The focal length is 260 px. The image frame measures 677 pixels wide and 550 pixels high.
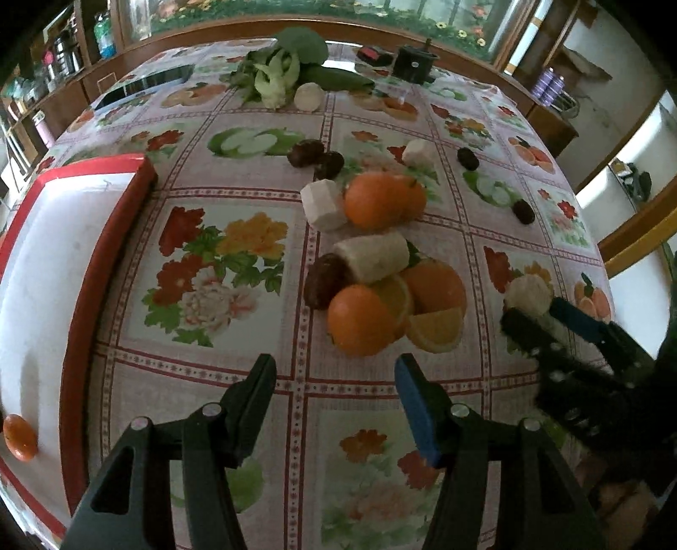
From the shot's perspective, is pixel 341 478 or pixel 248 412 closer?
pixel 248 412

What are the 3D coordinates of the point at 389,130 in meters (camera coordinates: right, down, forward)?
(0.056, -0.165, 0.225)

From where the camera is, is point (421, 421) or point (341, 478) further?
point (341, 478)

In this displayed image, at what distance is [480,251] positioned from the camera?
0.184 meters

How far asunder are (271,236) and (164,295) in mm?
77

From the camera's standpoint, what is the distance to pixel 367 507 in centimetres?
10.7

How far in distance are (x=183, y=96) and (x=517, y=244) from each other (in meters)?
0.414

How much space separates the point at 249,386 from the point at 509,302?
0.183 m

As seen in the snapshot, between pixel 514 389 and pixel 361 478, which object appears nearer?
pixel 361 478

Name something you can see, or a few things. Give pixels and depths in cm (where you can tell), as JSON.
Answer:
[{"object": "tablecloth", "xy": [237, 372], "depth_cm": 12.6}, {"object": "tray", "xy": [97, 270]}]

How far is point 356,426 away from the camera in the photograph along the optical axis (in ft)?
0.412

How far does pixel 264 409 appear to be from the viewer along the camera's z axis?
0.295 ft

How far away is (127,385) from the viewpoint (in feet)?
0.358

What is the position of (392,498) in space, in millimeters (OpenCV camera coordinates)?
(33, 117, 111)

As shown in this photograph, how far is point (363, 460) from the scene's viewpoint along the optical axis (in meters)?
0.118

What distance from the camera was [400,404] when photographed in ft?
0.437

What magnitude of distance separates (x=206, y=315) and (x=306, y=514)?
125mm

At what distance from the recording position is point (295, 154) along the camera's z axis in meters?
0.170
